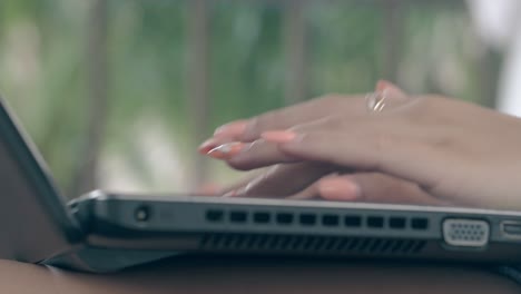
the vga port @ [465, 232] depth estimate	19.2 in
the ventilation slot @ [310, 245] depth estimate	18.9 in
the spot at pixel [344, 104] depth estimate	28.2 in
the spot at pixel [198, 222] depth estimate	18.2 in
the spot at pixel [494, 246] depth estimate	19.4 in
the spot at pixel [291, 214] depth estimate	18.5 in
